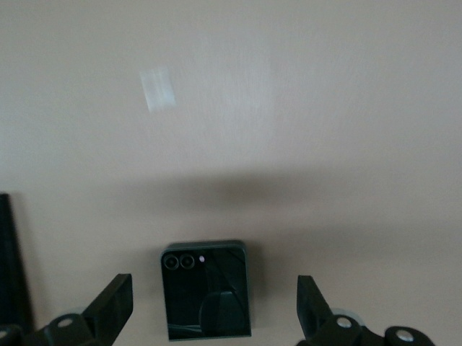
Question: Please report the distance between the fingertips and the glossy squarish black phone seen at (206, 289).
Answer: 0.066m

